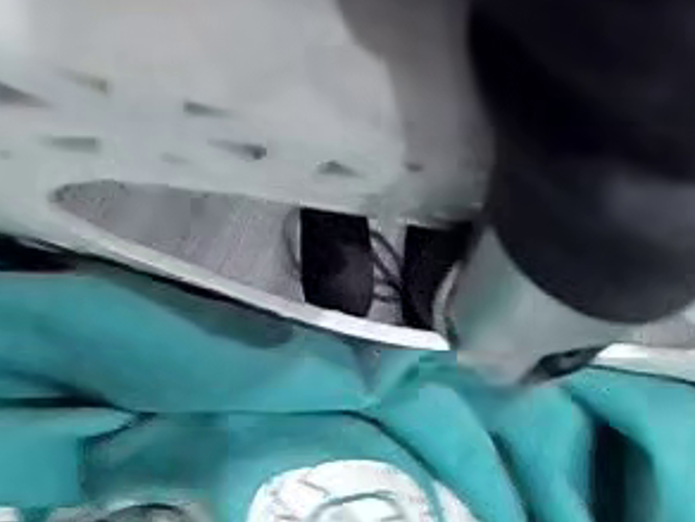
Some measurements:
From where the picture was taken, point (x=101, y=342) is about 12.4 cm away.
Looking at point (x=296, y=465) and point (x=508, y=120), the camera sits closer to point (x=508, y=120).
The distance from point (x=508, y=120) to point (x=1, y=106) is 4.6 cm.
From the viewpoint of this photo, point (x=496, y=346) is 8.6 cm away.
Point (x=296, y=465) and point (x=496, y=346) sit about 5.7 cm from each other.
